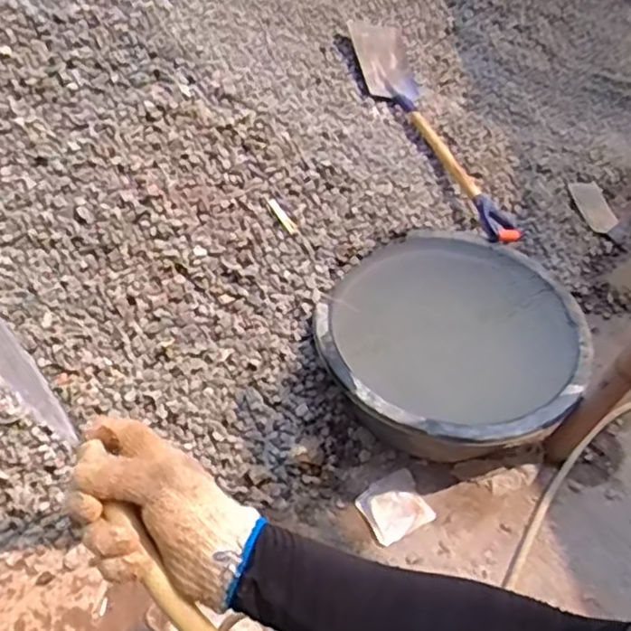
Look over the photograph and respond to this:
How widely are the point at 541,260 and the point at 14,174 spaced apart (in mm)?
1690

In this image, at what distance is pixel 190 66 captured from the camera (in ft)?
5.913

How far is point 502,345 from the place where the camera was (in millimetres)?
1952

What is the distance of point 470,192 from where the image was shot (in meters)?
2.262

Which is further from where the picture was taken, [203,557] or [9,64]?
[9,64]

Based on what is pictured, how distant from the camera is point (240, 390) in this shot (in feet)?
5.799

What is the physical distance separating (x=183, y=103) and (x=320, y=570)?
1545 millimetres

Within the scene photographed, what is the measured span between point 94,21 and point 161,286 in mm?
721

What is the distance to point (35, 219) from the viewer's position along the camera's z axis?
1716mm

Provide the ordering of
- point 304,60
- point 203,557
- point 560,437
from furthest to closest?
point 304,60, point 560,437, point 203,557

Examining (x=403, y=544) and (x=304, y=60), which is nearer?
(x=403, y=544)

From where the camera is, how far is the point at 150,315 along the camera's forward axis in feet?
5.684

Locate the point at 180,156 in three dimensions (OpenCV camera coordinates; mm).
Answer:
(-358, -421, 1763)

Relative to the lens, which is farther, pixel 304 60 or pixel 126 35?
pixel 304 60

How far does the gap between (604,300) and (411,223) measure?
81.0cm

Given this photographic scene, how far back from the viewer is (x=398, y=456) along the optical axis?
1.828 meters

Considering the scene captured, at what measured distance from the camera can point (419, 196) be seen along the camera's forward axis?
2.156 m

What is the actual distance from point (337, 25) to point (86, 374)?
1.692 meters

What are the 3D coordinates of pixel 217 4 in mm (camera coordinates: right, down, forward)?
(-316, -999, 2139)

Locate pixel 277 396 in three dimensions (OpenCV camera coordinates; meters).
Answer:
(-0.101, 0.217, 1.783)

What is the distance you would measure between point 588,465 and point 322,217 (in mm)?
1025

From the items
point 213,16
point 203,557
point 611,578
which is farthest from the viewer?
point 213,16

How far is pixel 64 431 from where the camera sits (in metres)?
0.523
